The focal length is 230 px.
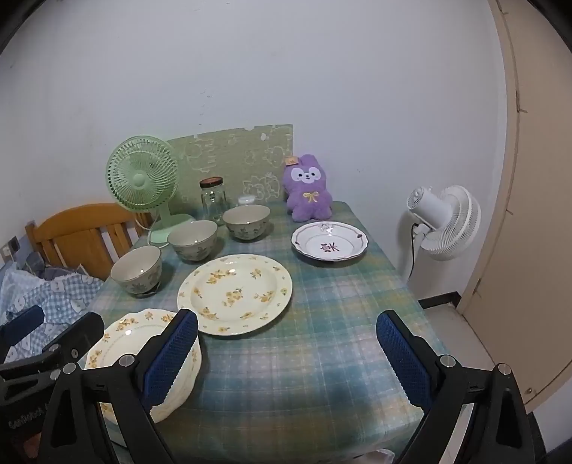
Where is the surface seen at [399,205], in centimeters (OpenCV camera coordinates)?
(45.1, -11.3, 84.3)

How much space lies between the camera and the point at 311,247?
0.534 meters

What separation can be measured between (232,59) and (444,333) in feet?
5.252

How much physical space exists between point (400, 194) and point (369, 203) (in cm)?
13.9

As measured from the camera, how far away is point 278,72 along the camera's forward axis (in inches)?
23.70

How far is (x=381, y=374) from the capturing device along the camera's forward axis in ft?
0.818

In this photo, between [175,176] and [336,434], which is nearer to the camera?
[336,434]

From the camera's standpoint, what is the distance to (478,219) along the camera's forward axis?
21.76 inches

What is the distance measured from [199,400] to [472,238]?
81.0 centimetres

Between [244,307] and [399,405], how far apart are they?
0.951 feet

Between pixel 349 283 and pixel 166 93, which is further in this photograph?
pixel 166 93

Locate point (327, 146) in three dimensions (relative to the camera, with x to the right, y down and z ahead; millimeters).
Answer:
(139, -288, 728)

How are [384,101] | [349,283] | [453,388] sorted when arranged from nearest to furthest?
1. [453,388]
2. [349,283]
3. [384,101]

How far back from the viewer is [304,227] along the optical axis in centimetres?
57.5

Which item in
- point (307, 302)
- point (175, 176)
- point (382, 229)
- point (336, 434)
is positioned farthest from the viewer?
point (382, 229)

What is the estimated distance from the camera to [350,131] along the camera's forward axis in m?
0.708

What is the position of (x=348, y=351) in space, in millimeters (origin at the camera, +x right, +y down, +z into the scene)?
(91, 171, 291)

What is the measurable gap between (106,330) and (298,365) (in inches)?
12.88

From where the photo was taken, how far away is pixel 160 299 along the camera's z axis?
1.325ft

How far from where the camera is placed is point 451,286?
112.0cm

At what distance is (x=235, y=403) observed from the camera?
228 millimetres

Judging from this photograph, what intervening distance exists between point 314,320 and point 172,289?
0.297 metres

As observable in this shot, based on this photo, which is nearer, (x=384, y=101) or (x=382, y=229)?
(x=384, y=101)
